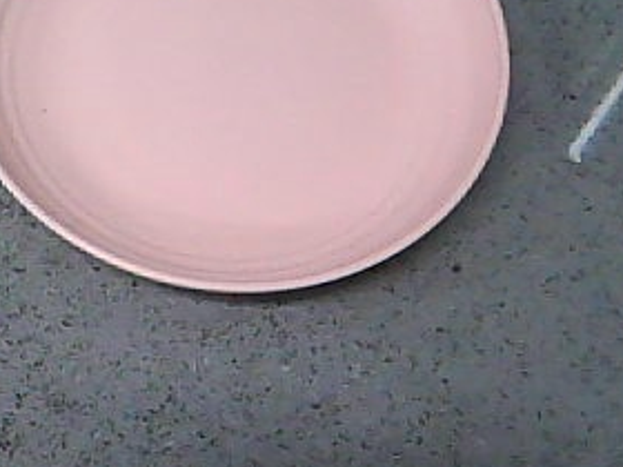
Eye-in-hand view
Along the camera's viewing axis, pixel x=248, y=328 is 37.7 centimetres out.
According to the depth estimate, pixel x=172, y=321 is 37.3 centimetres from the camera.
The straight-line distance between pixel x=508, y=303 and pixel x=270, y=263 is 8.6 centimetres.
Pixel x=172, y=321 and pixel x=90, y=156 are 6.7 centimetres apart.
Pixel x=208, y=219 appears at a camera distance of 38.5 centimetres.
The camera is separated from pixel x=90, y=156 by 38.7 centimetres.
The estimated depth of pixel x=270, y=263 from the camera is 37.6 centimetres.
